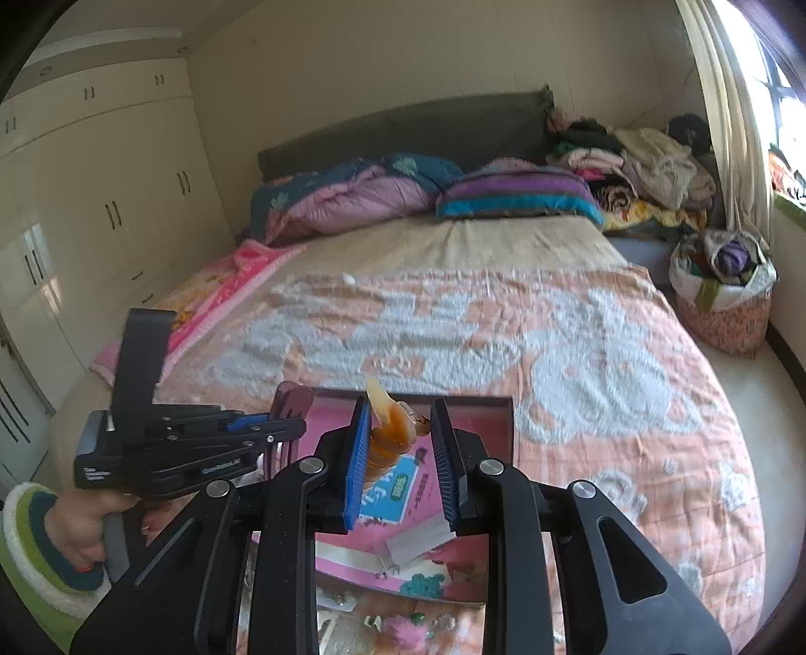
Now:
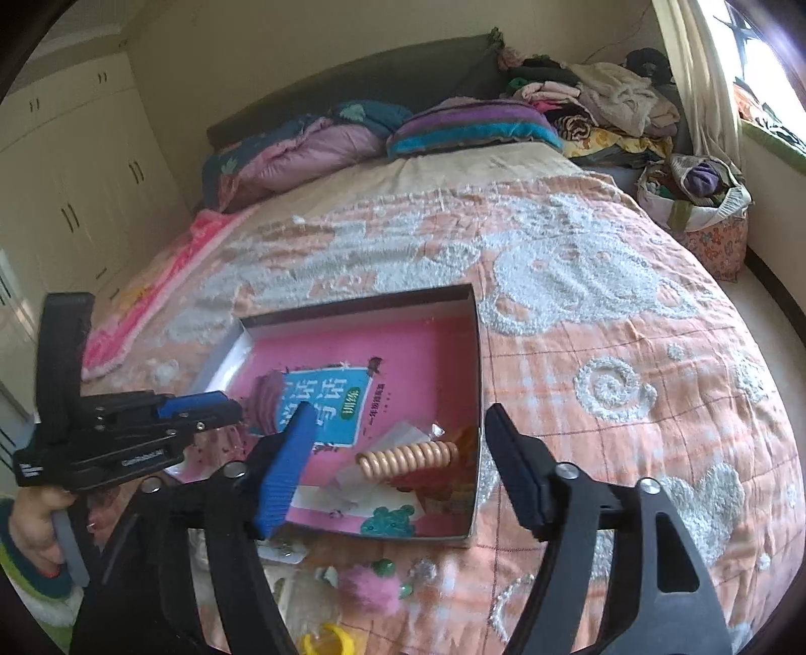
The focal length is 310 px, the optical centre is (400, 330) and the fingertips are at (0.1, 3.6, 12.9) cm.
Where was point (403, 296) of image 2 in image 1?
[452, 398]
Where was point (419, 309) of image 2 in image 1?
[464, 410]
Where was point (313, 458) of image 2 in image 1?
[364, 528]
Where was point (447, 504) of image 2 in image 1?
[470, 576]
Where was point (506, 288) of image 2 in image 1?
[539, 396]
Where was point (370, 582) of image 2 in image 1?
[407, 628]
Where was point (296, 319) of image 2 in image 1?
[351, 397]
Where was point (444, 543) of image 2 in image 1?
[463, 604]
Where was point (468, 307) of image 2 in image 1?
[506, 415]
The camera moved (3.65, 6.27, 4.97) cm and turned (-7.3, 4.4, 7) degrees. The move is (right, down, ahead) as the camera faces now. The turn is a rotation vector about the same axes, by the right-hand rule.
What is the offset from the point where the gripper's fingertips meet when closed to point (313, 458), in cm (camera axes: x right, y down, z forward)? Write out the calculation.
In image 1: (364, 528)
Lens distortion: too large to triangulate
Estimated depth ≈ 23.2 cm
Right of the camera ≈ -7.1 cm
Down from the camera ≈ 10.6 cm
Offset = (right, down, depth) - fingertips = (-7.1, 10.6, 23.2) - (0.1, 3.6, 12.9) = (-7.2, 7.0, 10.3) cm
Is that point where the fingertips would close? no
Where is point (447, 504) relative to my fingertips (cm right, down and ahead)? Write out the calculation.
In image 1: (470, 576)
Lens distortion: too large to triangulate
Estimated depth ≈ 17.9 cm
Right of the camera ≈ 3.1 cm
Down from the camera ≈ 11.4 cm
Offset = (right, down, depth) - fingertips = (3.1, 11.4, 17.9) - (0.1, 3.6, 12.9) = (3.0, 7.8, 5.0) cm
Is that point where the fingertips would close? no
